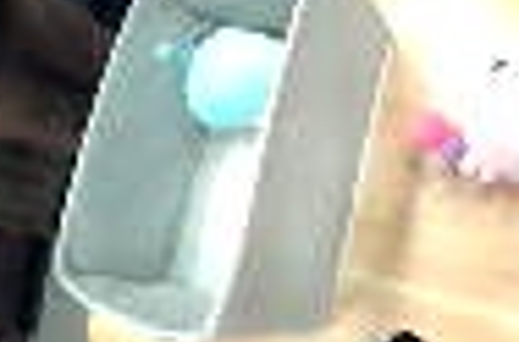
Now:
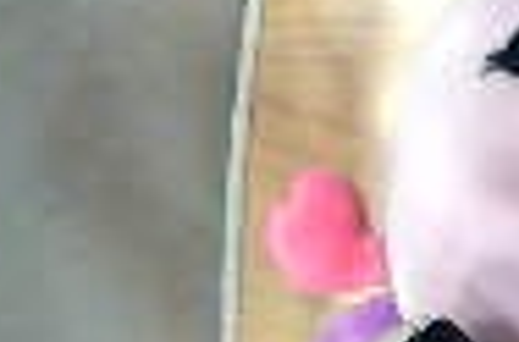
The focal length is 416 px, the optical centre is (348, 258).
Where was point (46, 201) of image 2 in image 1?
[330, 97]
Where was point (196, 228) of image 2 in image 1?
[357, 143]
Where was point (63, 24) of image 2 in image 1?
[345, 40]
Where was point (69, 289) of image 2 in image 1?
[325, 134]
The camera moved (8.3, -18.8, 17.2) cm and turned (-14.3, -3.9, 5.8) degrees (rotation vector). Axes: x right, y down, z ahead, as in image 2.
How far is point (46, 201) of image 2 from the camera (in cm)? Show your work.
In image 1: (330, 97)
Lens distortion: too large to triangulate
Depth by eye ~ 11.1 cm
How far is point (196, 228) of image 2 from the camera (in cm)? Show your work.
In image 1: (357, 143)
Lens distortion: too large to triangulate
Depth by eye ~ 17.2 cm
